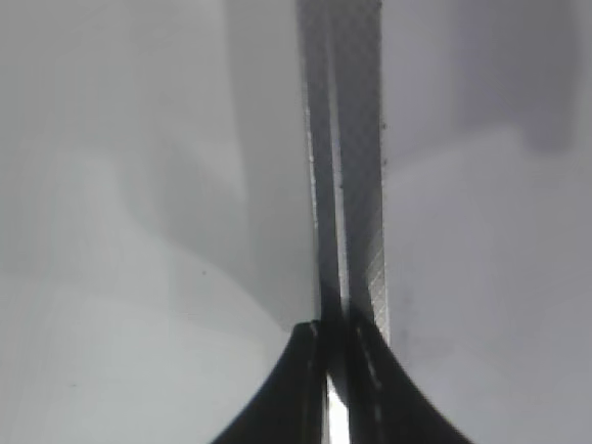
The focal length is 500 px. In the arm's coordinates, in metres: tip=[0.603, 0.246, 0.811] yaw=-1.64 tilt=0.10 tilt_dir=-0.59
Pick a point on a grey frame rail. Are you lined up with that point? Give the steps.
Grey frame rail: pixel (348, 153)
Spot straight below the gripper: (336, 357)
Error right in the image ~ 0.001 m
Error up in the image ~ 0.052 m
Image right, in the arm's axes = (cos(yaw), sin(yaw)) = (cos(-1.64), sin(-1.64)) = (-0.069, -0.998)
Image up, in the arm's axes = (-sin(yaw), cos(yaw)) = (0.998, -0.069)
Move = error right * image right + error up * image up = 0.001 * (-0.069, -0.998) + 0.052 * (0.998, -0.069) = (0.052, -0.005) m
New position = tip + move = (0.603, 0.246) + (0.052, -0.005) = (0.655, 0.241) m
Distance to move = sqrt(0.052**2 + (-0.005)**2) = 0.052 m
Lined up (within 0.02 m)? 0.052 >= 0.02, so no
